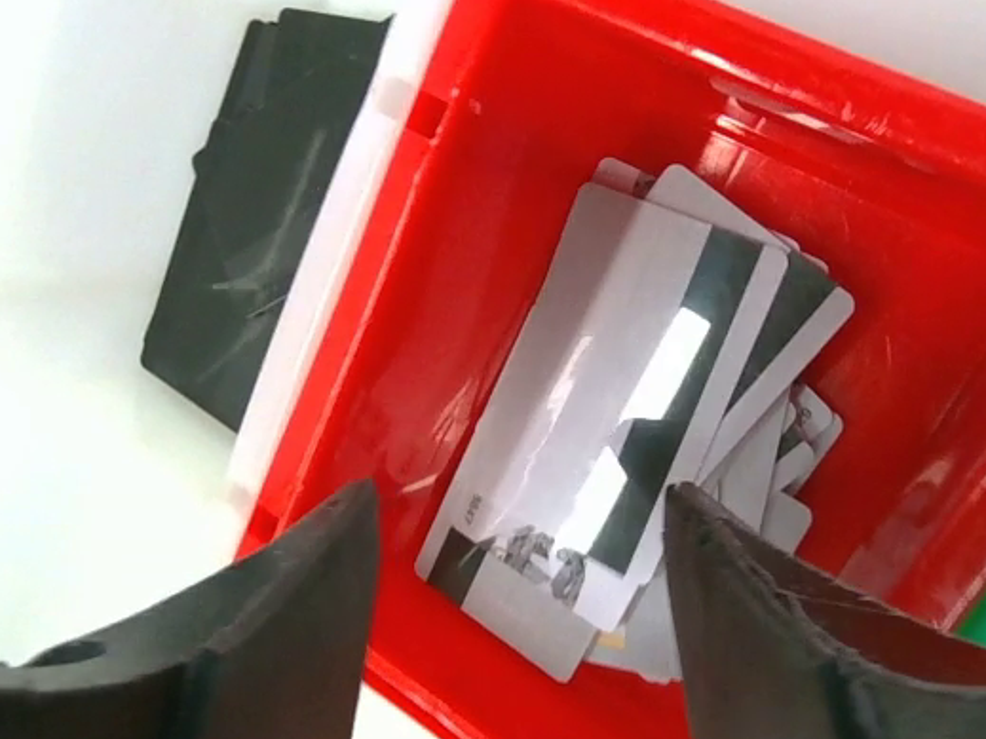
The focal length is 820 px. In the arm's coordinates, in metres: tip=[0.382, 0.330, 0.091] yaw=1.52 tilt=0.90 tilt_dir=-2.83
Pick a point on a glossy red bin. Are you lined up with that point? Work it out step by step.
Glossy red bin: at (681, 75)
Spot straight below the gripper: (618, 460)
Error right in the image ≈ 0.026 m
Error up in the image ≈ 0.075 m
Image right, in the arm's axes = (cos(yaw), sin(yaw)) = (cos(1.52), sin(1.52)) = (0.051, 0.999)
Image up, in the arm's axes = (-sin(yaw), cos(yaw)) = (-0.999, 0.051)
Move = error right · image right + error up · image up = 0.026 · (0.051, 0.999) + 0.075 · (-0.999, 0.051) = (-0.074, 0.030) m
Target = tip + move = (0.382, 0.330) + (-0.074, 0.030) = (0.308, 0.360) m
Length of the move = √((-0.074)² + 0.030²) = 0.080 m
Lined up (within 0.02 m)? 0.080 ≥ 0.02, so no
